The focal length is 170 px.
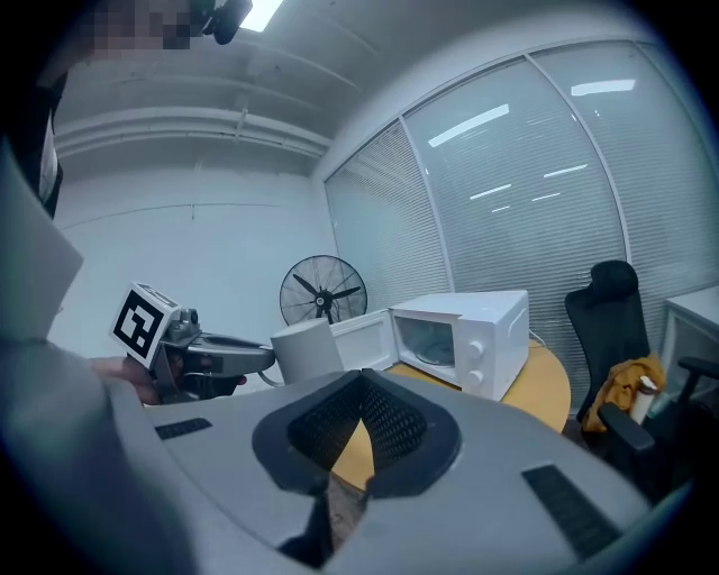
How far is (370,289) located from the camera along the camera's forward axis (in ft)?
4.98

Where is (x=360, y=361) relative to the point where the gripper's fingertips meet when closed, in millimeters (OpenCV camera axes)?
(5, 234, 527)

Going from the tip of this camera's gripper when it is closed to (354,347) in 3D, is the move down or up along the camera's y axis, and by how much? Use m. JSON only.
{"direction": "down", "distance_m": 0.175}

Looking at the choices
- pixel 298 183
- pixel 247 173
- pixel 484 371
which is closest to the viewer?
pixel 484 371

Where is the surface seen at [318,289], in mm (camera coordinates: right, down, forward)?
(-354, 13, 1402)

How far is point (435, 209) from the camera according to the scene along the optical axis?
997 mm

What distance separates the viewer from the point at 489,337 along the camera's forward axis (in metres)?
0.30

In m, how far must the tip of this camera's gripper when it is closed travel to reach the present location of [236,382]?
0.20

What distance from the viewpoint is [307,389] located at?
75mm

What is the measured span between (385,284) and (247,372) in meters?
1.27

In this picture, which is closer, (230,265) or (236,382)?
(236,382)

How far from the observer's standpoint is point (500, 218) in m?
0.74

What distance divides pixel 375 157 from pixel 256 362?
160.7 centimetres

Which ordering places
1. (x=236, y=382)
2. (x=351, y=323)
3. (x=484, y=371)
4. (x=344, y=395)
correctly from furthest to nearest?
(x=351, y=323), (x=484, y=371), (x=236, y=382), (x=344, y=395)

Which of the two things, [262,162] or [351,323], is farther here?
[262,162]

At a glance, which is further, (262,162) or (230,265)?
(262,162)

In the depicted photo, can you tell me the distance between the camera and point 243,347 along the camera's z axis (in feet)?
0.59

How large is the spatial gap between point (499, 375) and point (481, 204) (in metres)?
0.92

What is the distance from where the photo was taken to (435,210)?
1.00 metres

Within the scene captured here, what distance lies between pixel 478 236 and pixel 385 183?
0.80 metres

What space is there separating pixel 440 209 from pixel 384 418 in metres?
1.18

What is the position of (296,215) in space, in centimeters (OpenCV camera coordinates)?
(-69.4, -78.2, 168.1)

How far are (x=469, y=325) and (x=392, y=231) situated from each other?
1.05 meters

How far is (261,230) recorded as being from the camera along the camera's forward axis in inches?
57.75

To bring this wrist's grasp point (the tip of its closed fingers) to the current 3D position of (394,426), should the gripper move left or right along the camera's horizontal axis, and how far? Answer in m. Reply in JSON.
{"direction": "right", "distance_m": 0.023}

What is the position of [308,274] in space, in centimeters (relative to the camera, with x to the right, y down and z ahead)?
(-43.4, -10.9, 137.5)

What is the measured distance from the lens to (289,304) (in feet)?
4.50
